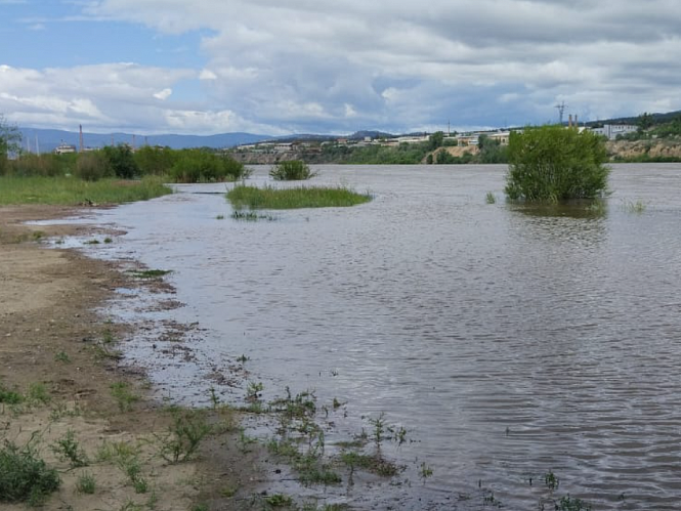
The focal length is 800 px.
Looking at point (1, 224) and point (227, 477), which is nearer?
point (227, 477)

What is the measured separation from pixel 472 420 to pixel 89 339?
5.62 m

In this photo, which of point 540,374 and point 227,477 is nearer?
point 227,477

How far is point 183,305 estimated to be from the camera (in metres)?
14.5

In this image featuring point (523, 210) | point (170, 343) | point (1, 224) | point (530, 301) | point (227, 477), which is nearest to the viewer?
point (227, 477)

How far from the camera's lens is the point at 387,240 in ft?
87.4

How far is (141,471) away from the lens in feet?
20.5

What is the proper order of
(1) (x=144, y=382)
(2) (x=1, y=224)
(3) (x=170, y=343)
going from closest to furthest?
(1) (x=144, y=382) → (3) (x=170, y=343) → (2) (x=1, y=224)

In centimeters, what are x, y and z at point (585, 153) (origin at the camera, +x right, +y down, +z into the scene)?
(1352, -566, 4389)

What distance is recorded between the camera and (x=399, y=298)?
15364 mm

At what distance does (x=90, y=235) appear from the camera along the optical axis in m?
27.2

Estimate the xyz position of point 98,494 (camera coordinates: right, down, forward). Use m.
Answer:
(-1.75, 1.73, 5.78)

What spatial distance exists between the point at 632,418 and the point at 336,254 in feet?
48.7

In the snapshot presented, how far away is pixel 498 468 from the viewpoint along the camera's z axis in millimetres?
6808

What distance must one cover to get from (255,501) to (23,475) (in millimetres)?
1662

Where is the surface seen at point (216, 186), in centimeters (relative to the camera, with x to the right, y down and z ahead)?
(-1059, -587, 6803)

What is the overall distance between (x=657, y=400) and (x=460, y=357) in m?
2.74

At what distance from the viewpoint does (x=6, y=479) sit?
555cm

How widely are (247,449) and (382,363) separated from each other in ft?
12.1

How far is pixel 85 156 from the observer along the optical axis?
211 ft

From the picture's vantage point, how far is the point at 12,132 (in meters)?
64.3

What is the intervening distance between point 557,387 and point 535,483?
3.07 meters

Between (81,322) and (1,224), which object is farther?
(1,224)
